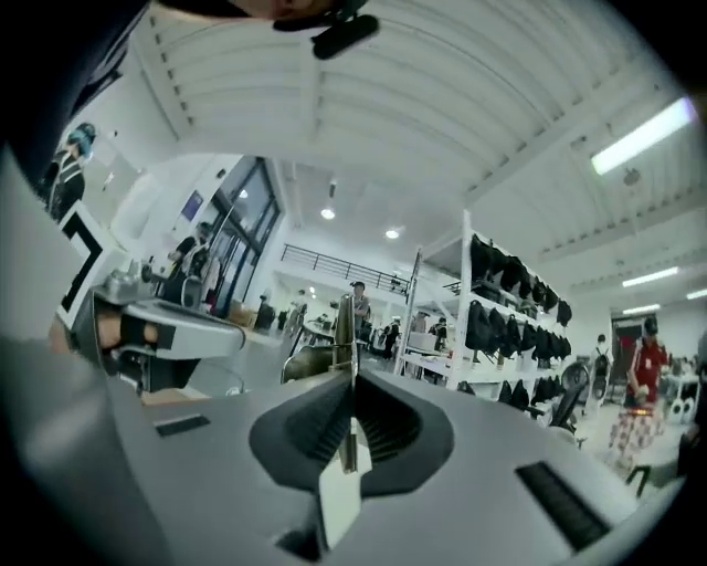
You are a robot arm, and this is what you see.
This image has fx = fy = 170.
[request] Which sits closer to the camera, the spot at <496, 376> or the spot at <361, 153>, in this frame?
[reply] Should be the spot at <496, 376>.
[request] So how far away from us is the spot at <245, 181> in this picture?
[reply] 3.57 m from the camera.
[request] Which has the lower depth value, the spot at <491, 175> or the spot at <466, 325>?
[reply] Closer: the spot at <466, 325>
